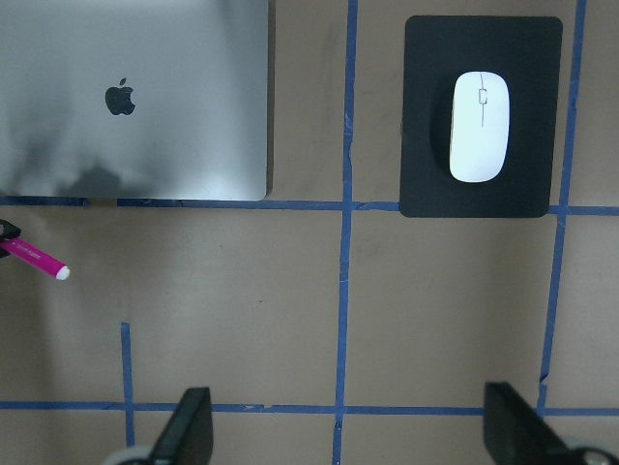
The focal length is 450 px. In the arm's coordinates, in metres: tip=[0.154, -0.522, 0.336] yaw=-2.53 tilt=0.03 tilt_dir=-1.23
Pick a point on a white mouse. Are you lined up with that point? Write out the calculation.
White mouse: pixel (480, 116)
Where the gripper would land: (321, 258)
Error right in the picture ~ 0.163 m
Error up in the picture ~ 0.146 m
Picture right, in the arm's axes = (cos(yaw), sin(yaw)) = (cos(-2.53), sin(-2.53)) = (-0.819, -0.574)
Picture up, in the arm's axes = (-sin(yaw), cos(yaw)) = (0.574, -0.819)
Move = error right * picture right + error up * picture up = 0.163 * (-0.819, -0.574) + 0.146 * (0.574, -0.819) = (-0.050, -0.213) m
New position = tip + move = (0.154, -0.522) + (-0.050, -0.213) = (0.104, -0.735) m
Length of the move = sqrt((-0.050)**2 + (-0.213)**2) = 0.219 m
Lined up (within 0.02 m)? 0.219 >= 0.02, so no
